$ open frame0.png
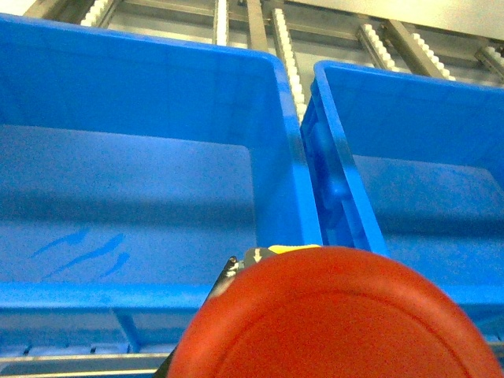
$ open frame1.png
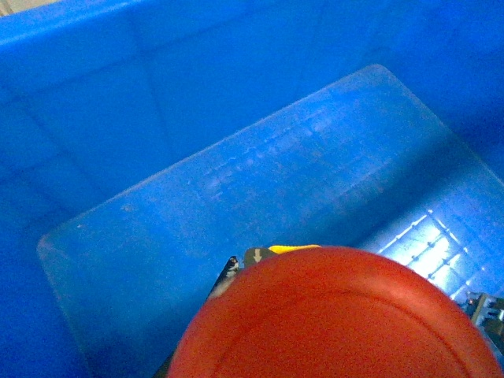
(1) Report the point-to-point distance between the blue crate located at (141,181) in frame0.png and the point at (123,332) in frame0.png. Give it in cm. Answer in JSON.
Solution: {"answer_cm": 24.3}
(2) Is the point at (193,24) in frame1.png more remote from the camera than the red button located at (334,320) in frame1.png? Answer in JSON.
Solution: {"answer": true}
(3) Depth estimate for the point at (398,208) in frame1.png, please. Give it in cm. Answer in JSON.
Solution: {"answer_cm": 30.2}
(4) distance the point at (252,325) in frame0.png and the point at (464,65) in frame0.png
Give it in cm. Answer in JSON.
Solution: {"answer_cm": 132.8}
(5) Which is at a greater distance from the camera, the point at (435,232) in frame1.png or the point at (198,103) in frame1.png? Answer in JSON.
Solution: {"answer": "point at (435,232) in frame1.png"}
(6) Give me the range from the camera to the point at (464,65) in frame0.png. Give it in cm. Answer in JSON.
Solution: {"answer_cm": 108.5}
